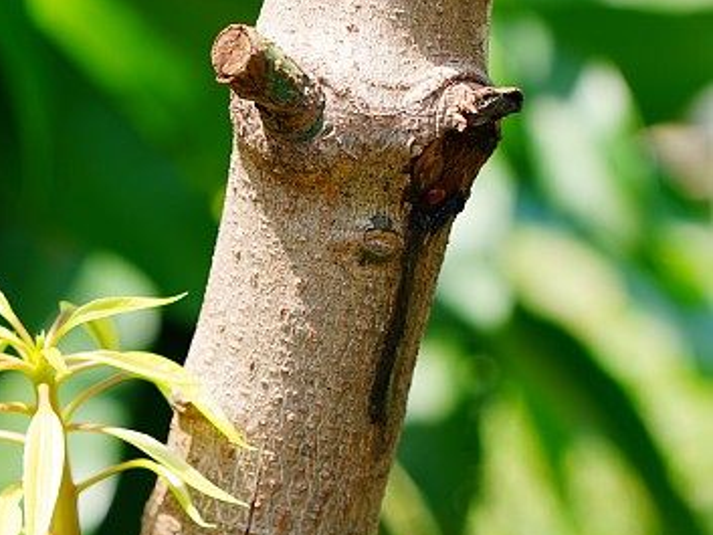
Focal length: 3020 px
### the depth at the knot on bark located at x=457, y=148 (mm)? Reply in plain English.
The depth of the knot on bark located at x=457, y=148 is 576 millimeters.

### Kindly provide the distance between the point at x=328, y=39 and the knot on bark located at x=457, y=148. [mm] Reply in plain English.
As the crow flies, the point at x=328, y=39 to the knot on bark located at x=457, y=148 is 35 millimeters.

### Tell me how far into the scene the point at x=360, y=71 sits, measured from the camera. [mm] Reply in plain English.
The point at x=360, y=71 appears at a camera distance of 582 millimeters.

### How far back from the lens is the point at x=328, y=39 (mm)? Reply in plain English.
From the lens, the point at x=328, y=39 is about 586 millimeters away.

